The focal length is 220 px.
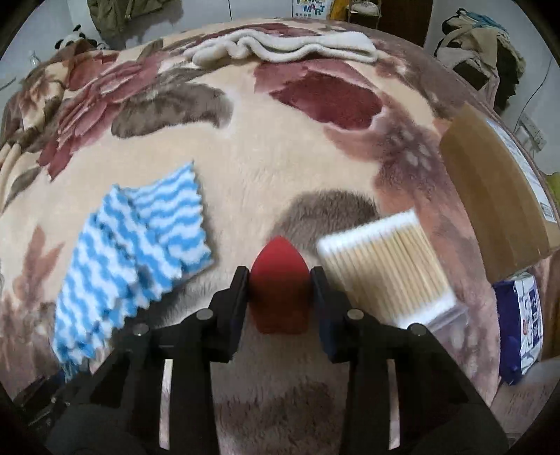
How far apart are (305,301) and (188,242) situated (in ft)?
0.238

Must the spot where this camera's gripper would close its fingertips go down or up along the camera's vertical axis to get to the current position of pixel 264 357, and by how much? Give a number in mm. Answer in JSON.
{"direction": "down", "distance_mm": 41}

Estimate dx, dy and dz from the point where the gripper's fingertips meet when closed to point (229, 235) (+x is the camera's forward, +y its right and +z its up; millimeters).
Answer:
(12, -33, 28)

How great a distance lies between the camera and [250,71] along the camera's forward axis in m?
0.282

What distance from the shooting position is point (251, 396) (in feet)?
0.314

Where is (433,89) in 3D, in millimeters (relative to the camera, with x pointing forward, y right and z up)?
(250, 280, 239)

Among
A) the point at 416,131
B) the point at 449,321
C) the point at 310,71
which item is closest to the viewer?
the point at 449,321

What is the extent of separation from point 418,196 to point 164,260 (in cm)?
19.3

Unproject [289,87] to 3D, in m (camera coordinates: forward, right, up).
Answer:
(0.221, 0.016, 0.162)

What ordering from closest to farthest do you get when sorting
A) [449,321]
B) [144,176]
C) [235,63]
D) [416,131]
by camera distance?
[449,321], [144,176], [416,131], [235,63]

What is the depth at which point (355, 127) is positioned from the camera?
0.615 ft

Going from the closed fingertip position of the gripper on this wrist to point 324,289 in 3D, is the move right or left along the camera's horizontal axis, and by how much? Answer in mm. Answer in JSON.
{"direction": "right", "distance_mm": 21}

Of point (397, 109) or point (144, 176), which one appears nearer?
point (144, 176)

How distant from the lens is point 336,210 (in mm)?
146

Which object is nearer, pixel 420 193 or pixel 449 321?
pixel 449 321

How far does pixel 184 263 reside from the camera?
0.374ft

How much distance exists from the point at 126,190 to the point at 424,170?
0.263 meters

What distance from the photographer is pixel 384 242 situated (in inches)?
4.47

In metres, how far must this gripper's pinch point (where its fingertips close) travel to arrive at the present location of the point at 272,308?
0.028

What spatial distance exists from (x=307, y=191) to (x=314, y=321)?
0.290 feet

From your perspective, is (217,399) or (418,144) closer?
(217,399)

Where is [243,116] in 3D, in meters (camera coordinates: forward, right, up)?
(0.188, -0.032, 0.103)

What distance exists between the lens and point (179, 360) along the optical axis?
5.1 centimetres

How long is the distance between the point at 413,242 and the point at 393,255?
0.017 meters

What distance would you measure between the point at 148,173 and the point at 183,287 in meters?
0.120

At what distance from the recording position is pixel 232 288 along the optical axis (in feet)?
0.311

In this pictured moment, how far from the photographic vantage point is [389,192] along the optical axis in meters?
0.153
